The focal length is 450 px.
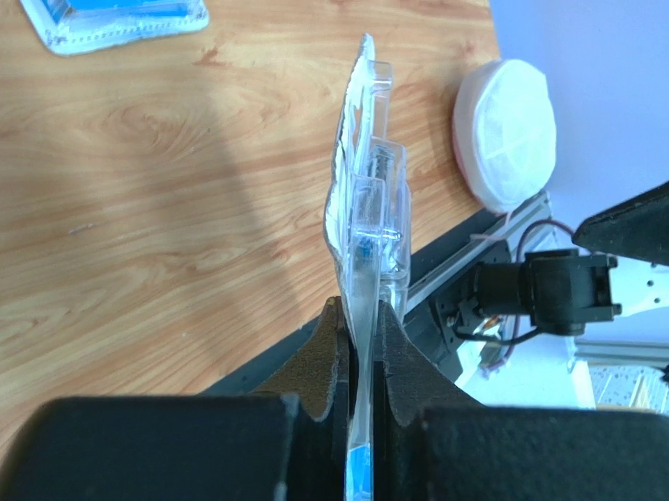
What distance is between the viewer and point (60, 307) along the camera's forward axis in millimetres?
241

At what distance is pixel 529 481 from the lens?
0.096ft

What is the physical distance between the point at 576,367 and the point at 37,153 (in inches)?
33.07

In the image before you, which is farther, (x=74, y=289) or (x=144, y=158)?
(x=144, y=158)

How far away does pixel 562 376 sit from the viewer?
0.73 meters

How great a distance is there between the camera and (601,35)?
610mm

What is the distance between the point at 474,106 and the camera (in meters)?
0.47

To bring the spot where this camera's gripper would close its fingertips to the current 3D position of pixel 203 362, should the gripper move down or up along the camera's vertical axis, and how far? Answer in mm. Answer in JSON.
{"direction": "down", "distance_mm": 51}

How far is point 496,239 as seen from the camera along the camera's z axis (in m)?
0.58

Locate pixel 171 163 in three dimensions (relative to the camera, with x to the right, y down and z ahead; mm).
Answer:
(-101, -54, 289)

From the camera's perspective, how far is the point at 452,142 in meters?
0.54

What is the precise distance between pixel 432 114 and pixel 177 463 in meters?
0.52

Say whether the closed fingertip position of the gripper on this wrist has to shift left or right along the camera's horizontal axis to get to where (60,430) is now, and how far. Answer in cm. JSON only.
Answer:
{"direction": "left", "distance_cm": 2.9}

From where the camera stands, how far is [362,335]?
10.7 cm

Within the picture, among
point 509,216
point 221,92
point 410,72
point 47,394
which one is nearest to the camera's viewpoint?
point 47,394

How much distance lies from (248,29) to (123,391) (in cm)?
26.0

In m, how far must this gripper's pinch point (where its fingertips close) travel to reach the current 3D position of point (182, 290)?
0.17

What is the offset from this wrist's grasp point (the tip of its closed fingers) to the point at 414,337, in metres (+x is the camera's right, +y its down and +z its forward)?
(0.071, 0.066, 0.299)

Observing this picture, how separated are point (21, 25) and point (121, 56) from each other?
0.156 feet

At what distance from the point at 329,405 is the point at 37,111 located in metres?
0.25

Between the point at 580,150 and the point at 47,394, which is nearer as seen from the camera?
the point at 47,394

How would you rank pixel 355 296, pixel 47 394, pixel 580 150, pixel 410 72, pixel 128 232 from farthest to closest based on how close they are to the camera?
pixel 580 150 > pixel 410 72 > pixel 128 232 > pixel 47 394 > pixel 355 296

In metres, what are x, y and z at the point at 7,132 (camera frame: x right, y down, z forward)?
(-0.160, -0.058, 0.231)

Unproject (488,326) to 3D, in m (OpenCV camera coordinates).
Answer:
(0.194, 0.095, 0.553)

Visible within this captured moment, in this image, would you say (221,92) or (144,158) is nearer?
(144,158)

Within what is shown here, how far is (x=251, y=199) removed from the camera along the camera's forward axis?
32.8 cm

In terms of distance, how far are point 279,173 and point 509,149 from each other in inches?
10.78
